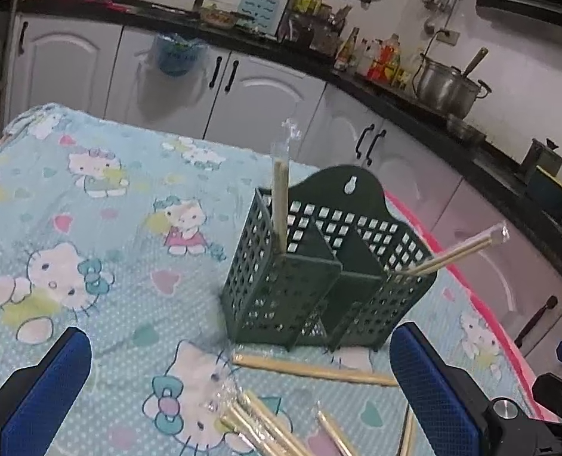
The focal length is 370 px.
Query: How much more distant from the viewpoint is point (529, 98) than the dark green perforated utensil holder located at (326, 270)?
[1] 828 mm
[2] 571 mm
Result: [1]
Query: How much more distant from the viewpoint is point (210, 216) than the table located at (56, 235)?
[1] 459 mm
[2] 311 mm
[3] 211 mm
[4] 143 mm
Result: [4]
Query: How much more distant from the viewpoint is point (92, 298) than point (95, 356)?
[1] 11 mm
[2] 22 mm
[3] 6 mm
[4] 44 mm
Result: [4]
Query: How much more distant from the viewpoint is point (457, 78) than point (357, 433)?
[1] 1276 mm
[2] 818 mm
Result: [2]
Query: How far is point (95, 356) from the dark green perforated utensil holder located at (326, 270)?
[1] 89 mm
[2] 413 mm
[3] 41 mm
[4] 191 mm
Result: [4]
